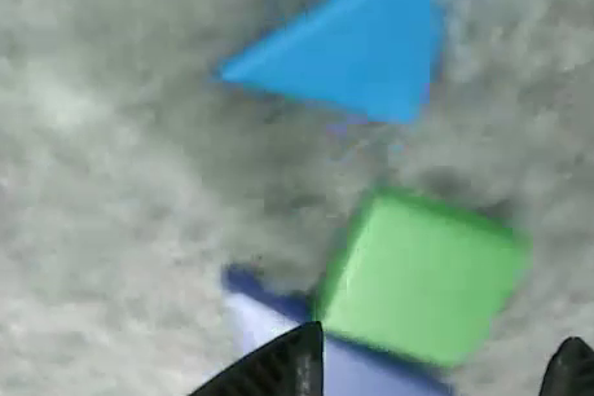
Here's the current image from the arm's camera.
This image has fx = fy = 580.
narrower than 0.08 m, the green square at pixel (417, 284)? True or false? True
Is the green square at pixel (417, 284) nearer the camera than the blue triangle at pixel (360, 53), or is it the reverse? blue triangle
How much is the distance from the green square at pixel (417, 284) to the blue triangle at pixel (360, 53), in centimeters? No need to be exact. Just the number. 5
